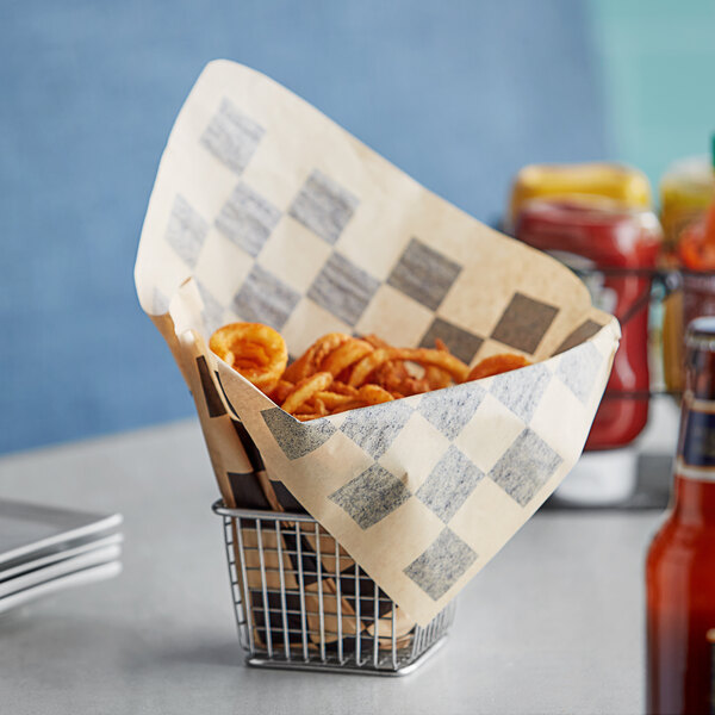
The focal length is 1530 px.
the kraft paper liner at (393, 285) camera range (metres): 0.712
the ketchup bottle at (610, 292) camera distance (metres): 0.807
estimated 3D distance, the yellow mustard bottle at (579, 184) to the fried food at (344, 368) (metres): 0.402
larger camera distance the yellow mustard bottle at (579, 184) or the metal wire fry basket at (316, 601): yellow mustard bottle
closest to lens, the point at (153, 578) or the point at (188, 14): point at (153, 578)
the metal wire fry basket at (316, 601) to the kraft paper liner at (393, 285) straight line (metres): 0.169
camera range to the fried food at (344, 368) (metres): 0.651
